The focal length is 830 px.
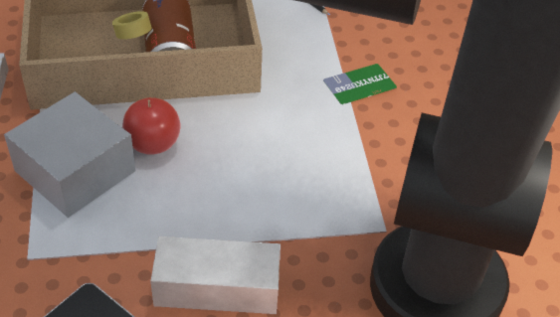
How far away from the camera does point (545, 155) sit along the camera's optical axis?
2.395ft

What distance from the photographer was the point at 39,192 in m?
0.96

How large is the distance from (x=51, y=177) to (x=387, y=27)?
55.0 centimetres

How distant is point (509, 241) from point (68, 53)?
0.67 m

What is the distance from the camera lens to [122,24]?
3.475 ft

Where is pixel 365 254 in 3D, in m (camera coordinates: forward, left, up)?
(0.930, -0.096, -0.108)

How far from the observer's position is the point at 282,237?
3.075 ft

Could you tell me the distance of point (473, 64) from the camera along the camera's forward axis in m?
0.58

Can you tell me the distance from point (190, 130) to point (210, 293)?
0.27 metres

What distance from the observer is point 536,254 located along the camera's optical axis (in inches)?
37.04

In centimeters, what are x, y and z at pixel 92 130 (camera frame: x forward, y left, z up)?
(94.9, 21.7, 3.2)

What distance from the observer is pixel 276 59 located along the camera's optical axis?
1.15 meters

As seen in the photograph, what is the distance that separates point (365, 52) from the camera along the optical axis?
46.05 inches

